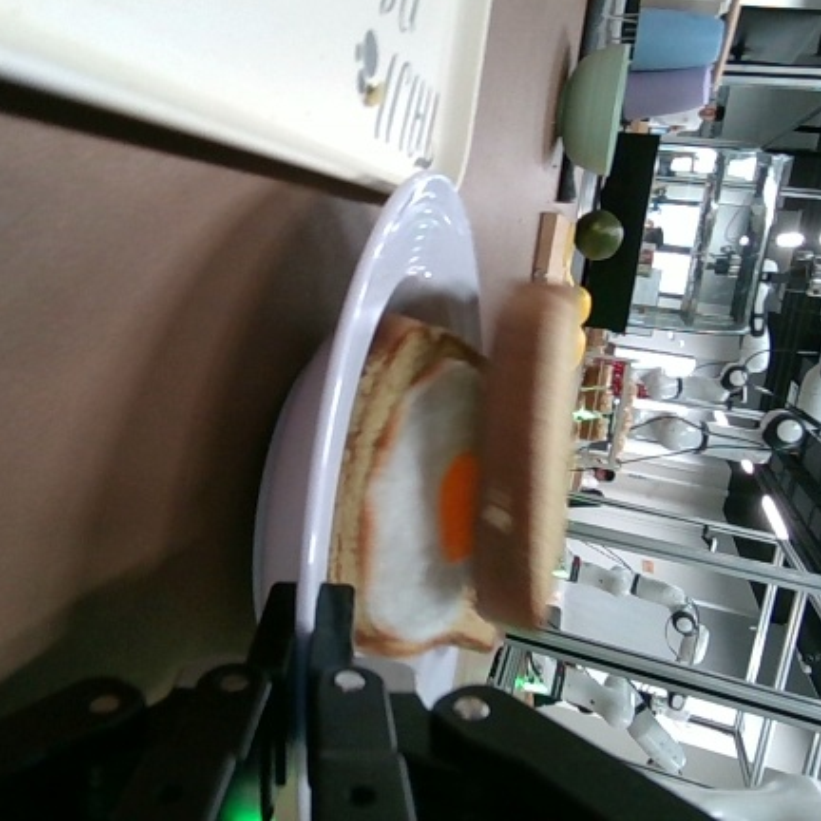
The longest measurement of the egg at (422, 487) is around 3 inches.
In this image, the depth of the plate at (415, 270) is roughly 9 inches.
